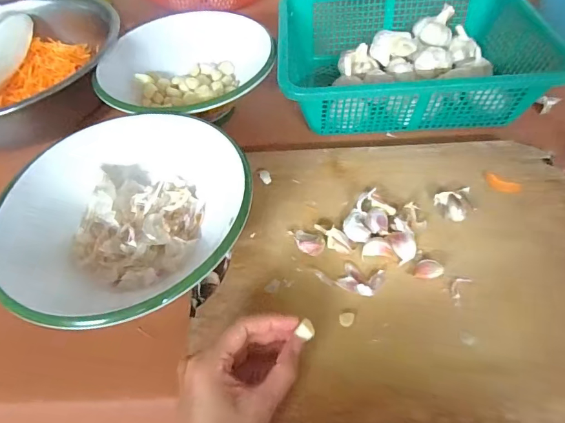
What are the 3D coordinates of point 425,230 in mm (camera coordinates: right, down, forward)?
(142, 18, 412)

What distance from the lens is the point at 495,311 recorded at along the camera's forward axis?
1.184 feet

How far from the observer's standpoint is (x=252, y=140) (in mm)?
590

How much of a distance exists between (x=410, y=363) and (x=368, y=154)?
9.47 inches

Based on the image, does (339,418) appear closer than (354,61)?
Yes

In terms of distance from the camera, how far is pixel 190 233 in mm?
430

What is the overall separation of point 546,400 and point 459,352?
6.3cm

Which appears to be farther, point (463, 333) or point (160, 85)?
point (160, 85)

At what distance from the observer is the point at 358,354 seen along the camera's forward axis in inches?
13.78

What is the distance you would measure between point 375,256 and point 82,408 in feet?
1.28

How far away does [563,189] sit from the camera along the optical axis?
42.6cm

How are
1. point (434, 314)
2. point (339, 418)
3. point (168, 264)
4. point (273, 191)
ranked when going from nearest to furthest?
point (339, 418), point (434, 314), point (168, 264), point (273, 191)

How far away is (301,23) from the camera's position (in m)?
0.58

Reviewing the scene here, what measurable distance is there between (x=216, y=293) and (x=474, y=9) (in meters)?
0.55

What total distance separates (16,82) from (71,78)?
16.0cm

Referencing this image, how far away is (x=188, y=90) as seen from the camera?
1.800ft

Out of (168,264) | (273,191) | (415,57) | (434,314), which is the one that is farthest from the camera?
(415,57)

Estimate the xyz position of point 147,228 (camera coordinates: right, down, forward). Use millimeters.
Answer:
(-139, 17, 416)

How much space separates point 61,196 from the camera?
43.7 centimetres

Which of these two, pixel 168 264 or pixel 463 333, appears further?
pixel 168 264

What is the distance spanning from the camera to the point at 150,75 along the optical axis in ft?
1.86

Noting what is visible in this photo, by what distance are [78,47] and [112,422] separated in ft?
1.82

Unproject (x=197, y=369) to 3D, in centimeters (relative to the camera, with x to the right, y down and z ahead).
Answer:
(-5.9, 10.8, 28.7)
